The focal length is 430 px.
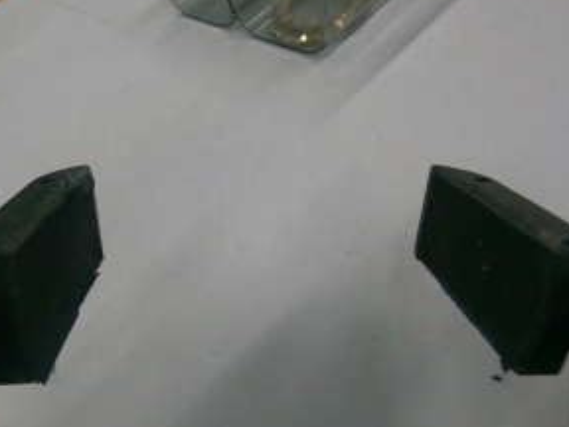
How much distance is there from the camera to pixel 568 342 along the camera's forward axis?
77 mm

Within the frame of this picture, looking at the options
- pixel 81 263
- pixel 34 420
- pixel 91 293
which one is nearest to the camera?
pixel 81 263

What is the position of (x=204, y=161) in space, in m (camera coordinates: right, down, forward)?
(-0.033, -0.021, 0.171)

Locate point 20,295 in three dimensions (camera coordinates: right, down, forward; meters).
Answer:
(-0.044, 0.014, 0.066)

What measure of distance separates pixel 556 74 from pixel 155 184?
0.151m

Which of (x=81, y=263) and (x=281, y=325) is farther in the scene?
(x=281, y=325)

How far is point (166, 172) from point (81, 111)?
79 millimetres

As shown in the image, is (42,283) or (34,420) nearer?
(42,283)

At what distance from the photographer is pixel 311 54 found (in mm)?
197

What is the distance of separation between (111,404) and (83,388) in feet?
0.039

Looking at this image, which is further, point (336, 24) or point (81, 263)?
point (336, 24)

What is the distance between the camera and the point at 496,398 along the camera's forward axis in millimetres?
105

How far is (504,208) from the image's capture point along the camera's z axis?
0.085 metres

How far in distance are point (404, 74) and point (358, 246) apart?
0.263 feet

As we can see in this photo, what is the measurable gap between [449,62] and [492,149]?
0.047 metres

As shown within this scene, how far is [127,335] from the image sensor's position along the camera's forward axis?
0.435 ft

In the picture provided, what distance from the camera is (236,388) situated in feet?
0.383

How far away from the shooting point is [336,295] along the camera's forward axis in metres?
0.127

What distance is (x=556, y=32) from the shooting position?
171mm

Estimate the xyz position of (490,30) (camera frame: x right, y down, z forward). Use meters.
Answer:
(0.081, -0.072, 0.180)

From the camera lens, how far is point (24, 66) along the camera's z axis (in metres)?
0.258

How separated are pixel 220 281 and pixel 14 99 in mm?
192

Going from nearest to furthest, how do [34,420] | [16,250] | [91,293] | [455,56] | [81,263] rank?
[16,250] < [81,263] < [34,420] < [91,293] < [455,56]
